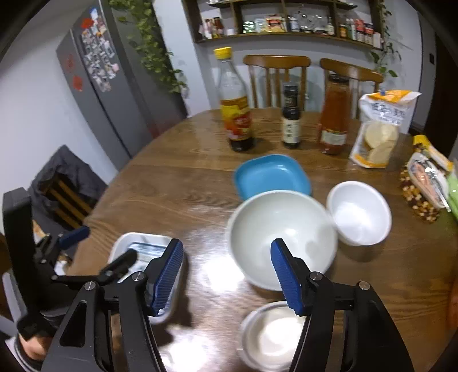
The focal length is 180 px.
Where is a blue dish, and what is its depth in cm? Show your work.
Location: (270, 176)
Endpoints: (233, 179), (305, 174)
Size in the image = sqrt((305 - 233)**2 + (179 - 174)**2) = 72 px
Physical size ~ 13.8 cm
Depth = focal length * physical size / size in the image = 180 * 13.8 / 72 = 34.5 cm
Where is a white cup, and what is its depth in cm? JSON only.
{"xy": [272, 335], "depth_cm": 17.1}
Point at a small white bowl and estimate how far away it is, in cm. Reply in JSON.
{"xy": [359, 213], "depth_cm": 24.7}
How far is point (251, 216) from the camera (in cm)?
25.3
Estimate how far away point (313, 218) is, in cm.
23.0
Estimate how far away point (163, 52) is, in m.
0.912
